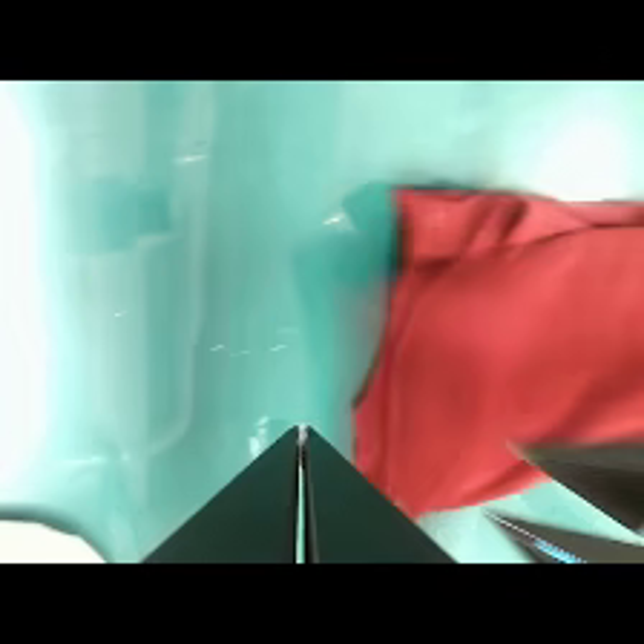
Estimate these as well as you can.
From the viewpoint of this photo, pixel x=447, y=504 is 0.422 metres away.
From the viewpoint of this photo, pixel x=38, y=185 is 0.310 metres away.
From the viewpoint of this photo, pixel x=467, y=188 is 0.373 metres away.
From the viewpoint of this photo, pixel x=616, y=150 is 0.392 metres away.
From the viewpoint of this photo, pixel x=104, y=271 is 0.331 metres away.
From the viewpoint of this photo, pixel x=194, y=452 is 0.375 metres away.
